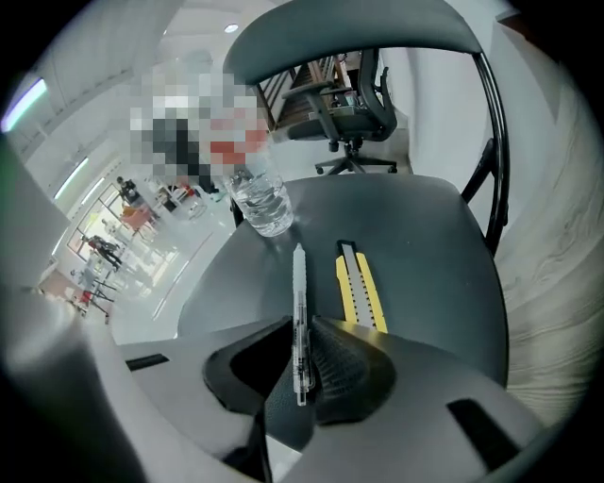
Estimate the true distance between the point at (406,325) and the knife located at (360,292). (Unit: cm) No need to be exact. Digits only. 4
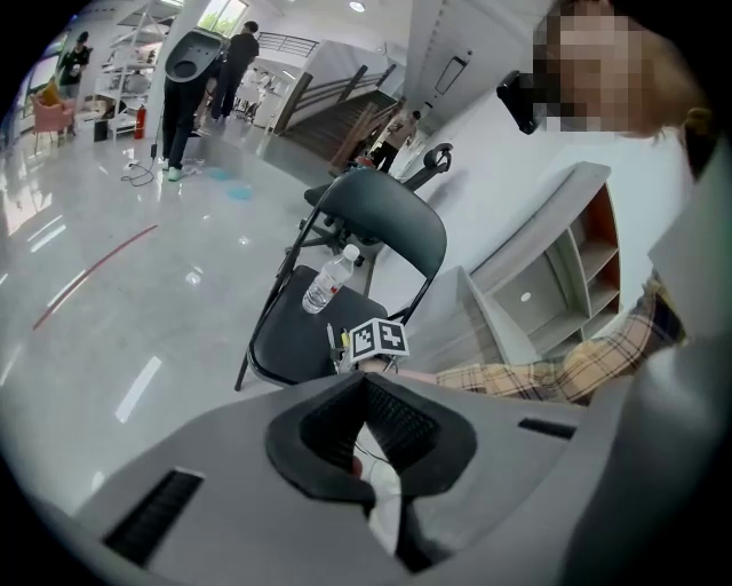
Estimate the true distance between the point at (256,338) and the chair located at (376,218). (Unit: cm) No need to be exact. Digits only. 45
